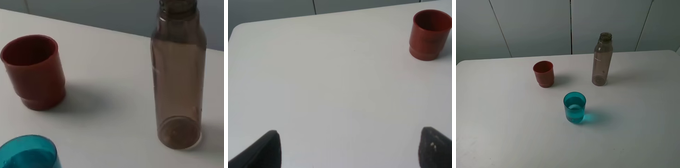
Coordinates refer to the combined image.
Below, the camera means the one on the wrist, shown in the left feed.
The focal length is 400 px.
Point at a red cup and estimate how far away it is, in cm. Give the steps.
Location: (34, 71)
Endpoints: (22, 36), (53, 107)
Size in pixels = √((53 − 22)² + (107 − 36)²) = 77 px
Real size ≈ 11.4 cm
Distance from the camera = focal length × real size / size in pixels = 400 × 11.4 / 77 = 59.2 cm
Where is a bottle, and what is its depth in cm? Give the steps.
Location: (179, 72)
Endpoints: (152, 68), (204, 68)
Size in pixels = 204 − 152 = 52 px
Real size ≈ 6.2 cm
Distance from the camera = focal length × real size / size in pixels = 400 × 6.2 / 52 = 47.7 cm
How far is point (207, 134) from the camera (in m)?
0.575
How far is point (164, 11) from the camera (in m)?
0.421
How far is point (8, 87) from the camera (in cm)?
65.1
